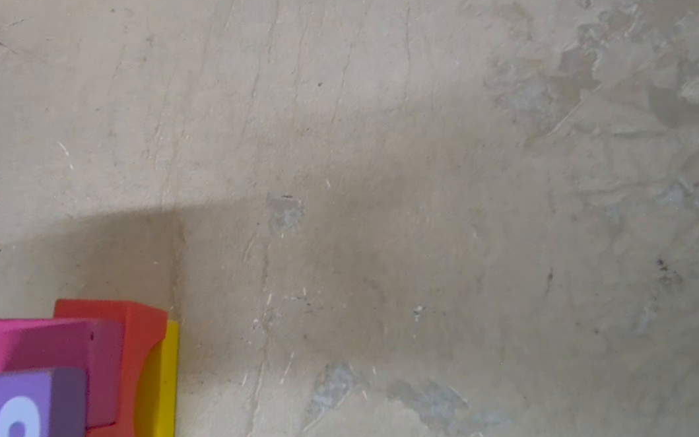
Q: If you measured from the camera, would the spot at pixel x=657, y=3 or the spot at pixel x=596, y=329 be closer? Tell me briefly.
A: Closer: the spot at pixel x=596, y=329
Q: I want to know how far the spot at pixel x=591, y=57 is from the camera. Tell me briefly.
A: Depth: 210mm.
Q: Is the spot at pixel x=445, y=178 more distant from the camera than 400mm?
A: No.
Q: Estimate how far from the lens the spot at pixel x=651, y=109 is. Tell me briefly.
A: Maybe 202mm.
